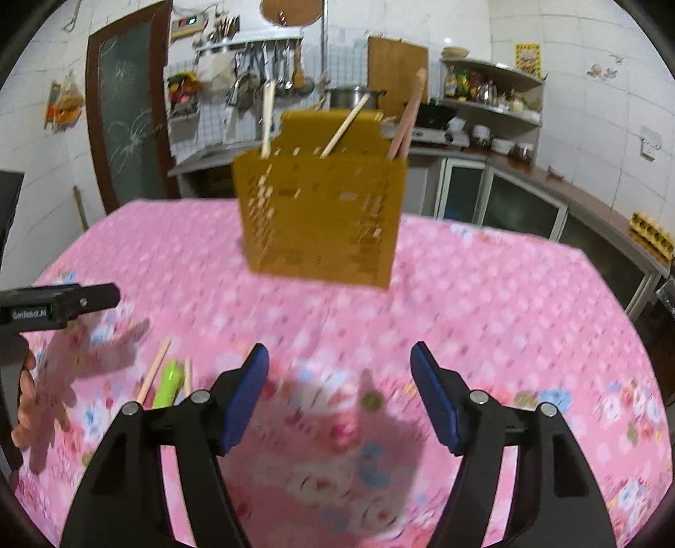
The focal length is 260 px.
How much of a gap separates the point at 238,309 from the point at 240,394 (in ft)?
0.536

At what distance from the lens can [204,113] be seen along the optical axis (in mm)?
1134

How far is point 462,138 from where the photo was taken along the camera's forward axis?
110.7 centimetres

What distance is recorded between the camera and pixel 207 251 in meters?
0.310

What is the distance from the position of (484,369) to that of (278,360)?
0.167 meters

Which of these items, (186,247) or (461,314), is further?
(186,247)

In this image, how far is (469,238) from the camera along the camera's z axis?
350 mm

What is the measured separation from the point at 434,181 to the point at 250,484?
1.340 m

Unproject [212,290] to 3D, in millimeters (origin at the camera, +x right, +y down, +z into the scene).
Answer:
(-132, 14, 251)

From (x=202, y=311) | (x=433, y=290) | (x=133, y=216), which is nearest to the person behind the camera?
(x=202, y=311)

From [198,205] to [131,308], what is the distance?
0.920 ft

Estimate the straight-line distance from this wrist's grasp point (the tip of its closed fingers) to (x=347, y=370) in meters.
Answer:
0.065

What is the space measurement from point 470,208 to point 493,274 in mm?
1239

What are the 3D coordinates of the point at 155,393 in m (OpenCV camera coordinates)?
(-0.145, 0.092, 0.153)

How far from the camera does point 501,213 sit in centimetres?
116.7

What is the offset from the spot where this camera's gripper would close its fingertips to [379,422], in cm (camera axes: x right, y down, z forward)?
(2.6, 6.0, 2.2)

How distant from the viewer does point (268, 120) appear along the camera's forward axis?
242 millimetres

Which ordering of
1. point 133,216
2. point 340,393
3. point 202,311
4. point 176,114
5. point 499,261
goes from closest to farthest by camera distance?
point 340,393 < point 202,311 < point 499,261 < point 133,216 < point 176,114

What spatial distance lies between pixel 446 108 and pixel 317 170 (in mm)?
1318

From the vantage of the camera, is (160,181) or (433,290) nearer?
(433,290)

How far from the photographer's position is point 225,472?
0.116 m

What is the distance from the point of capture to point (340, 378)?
17.9cm

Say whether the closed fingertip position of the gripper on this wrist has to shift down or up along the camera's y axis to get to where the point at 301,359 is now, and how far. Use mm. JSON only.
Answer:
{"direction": "down", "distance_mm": 27}

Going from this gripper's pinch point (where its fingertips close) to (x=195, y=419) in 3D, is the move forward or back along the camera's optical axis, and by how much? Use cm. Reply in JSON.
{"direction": "back", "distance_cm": 6.9}

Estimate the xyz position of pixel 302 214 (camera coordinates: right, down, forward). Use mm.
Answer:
(-31, -56, 226)

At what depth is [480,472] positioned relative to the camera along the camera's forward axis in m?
0.042

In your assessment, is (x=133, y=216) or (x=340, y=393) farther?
(x=133, y=216)
